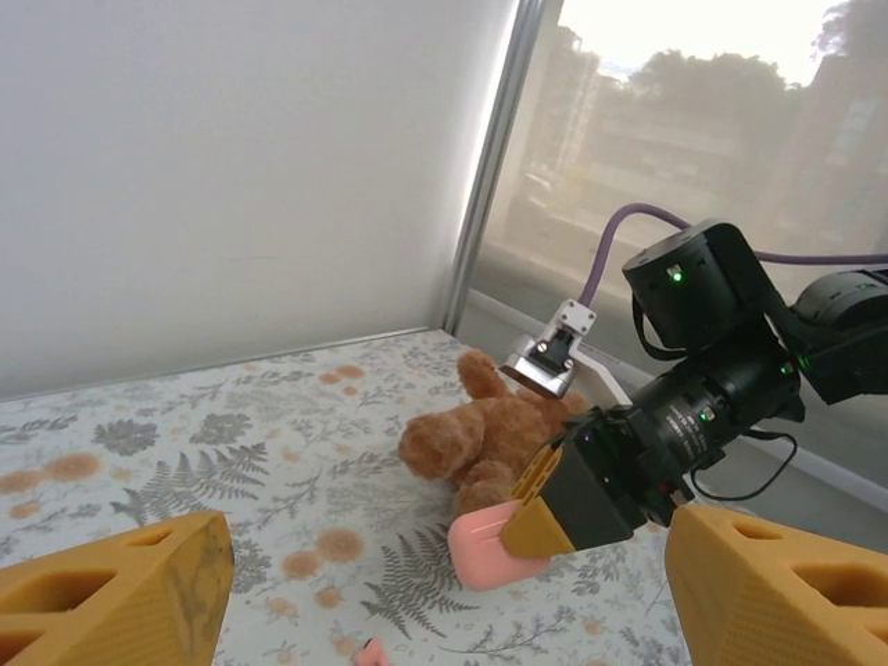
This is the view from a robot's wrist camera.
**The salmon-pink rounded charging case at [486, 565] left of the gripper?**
no

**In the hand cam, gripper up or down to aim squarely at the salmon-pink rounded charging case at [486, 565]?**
down

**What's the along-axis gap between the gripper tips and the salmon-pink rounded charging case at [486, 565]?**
approx. 6.2 inches

